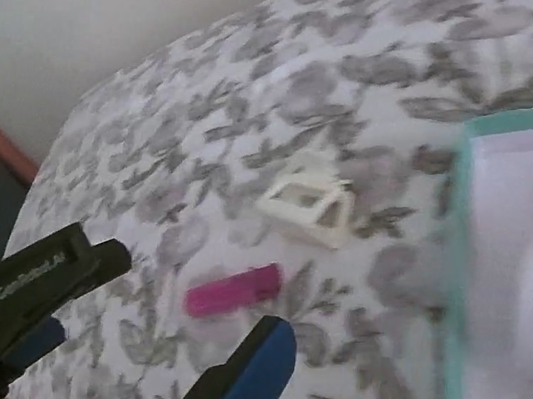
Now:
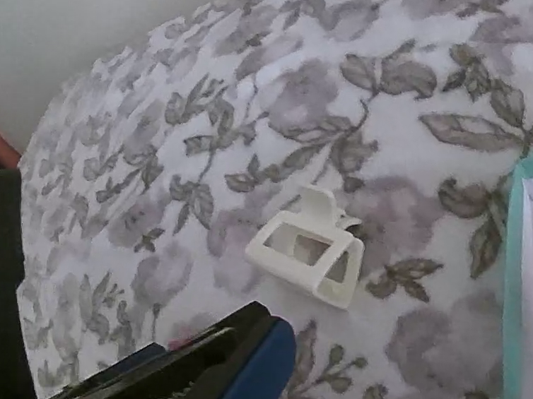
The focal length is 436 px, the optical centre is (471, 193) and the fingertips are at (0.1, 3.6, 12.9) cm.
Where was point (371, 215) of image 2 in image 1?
[359, 176]
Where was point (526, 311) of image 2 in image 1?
[473, 241]
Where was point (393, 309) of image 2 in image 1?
[374, 246]
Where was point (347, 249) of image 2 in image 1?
[339, 199]
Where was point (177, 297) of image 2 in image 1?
[196, 255]
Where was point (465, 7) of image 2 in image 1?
[442, 13]
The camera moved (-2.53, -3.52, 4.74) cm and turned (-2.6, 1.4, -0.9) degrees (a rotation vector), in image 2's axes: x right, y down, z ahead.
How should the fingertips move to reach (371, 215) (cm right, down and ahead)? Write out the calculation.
In image 1: (359, 176)
Lens distortion: small
Corrected for the turn = (359, 176) rotated by (2.6, -1.4, 0.9) degrees = (348, 154)
Disparity in y = 154 − 215 = -61 px
Pixels from centre = 154 − 193 = -39 px
Depth = (focal length × move down − pixels from centre × move ahead) ÷ disparity = (436 × (-3.52) − (-39) × 4.74) ÷ (-61) = (-1534.72 − (-184.86)) ÷ (-61) = -1349.86 ÷ (-61) = 22.1 cm
Right of the camera ≈ -5.2 cm
Down from the camera ≈ 1.1 cm
From the fingertips = (right, down, depth) − fingertips = (-5.2, 1.1, 22.1) − (0.1, 3.6, 12.9) = (-5.3, -2.5, 9.2) cm
Would the fingertips close on that exact spot? no
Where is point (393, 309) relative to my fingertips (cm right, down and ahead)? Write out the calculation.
In image 1: (374, 246)
Lens distortion: small
Corrected for the turn = (374, 246) rotated by (2.6, -1.4, 0.9) degrees = (363, 225)
Disparity in y = 225 − 309 = -84 px
Pixels from centre = 225 − 193 = 32 px
Depth = (focal length × move down − pixels from centre × move ahead) ÷ disparity = (436 × (-3.52) − 32 × 4.74) ÷ (-84) = (-1534.72 − 151.68) ÷ (-84) = -1686.4 ÷ (-84) = 20.1 cm
Right of the camera ≈ -3.7 cm
Down from the camera ≈ 5.6 cm
From the fingertips = (right, down, depth) − fingertips = (-3.7, 5.6, 20.1) − (0.1, 3.6, 12.9) = (-3.8, 2.0, 7.2) cm
Would the fingertips close on that exact spot? no
